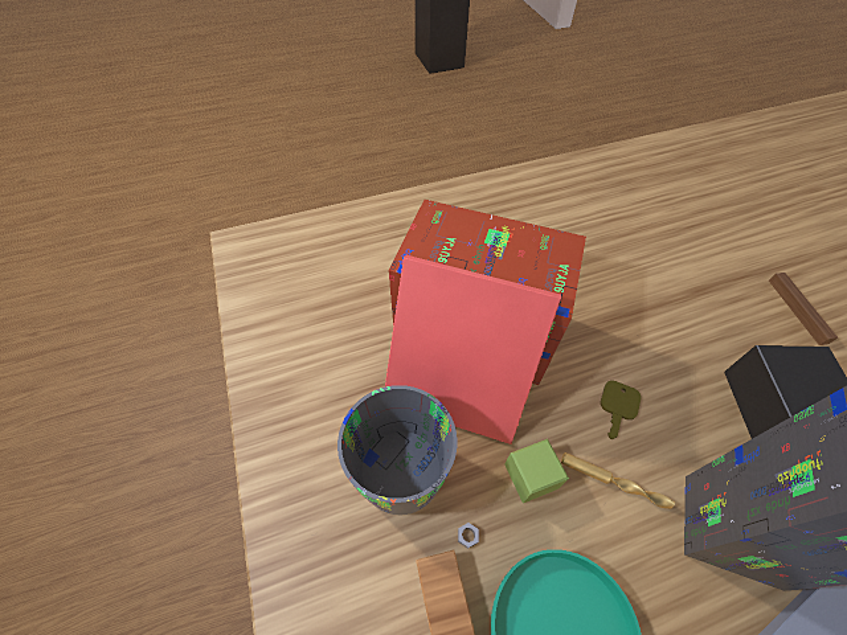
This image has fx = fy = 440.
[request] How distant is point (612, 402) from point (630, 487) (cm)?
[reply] 6.4 cm
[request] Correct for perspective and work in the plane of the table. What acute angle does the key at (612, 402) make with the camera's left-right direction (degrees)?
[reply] 65 degrees
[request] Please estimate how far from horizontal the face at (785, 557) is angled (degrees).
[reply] 90 degrees
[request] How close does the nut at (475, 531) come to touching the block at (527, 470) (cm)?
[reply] 3.7 cm
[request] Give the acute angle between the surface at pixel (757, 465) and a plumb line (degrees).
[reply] 0 degrees
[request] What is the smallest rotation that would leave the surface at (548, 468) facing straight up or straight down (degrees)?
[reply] 0 degrees
